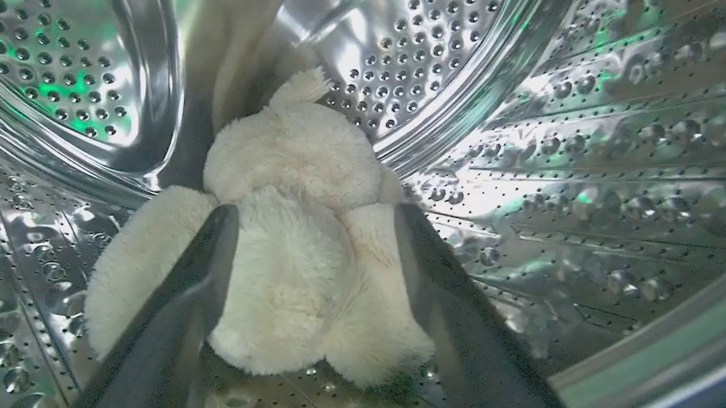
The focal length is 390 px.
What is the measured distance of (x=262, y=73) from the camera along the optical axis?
33.7 cm

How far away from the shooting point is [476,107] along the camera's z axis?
347 mm

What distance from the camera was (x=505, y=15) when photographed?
13.06 inches

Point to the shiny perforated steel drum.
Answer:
[614,112]

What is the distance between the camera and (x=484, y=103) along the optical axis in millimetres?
345

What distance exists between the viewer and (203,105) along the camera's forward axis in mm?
319
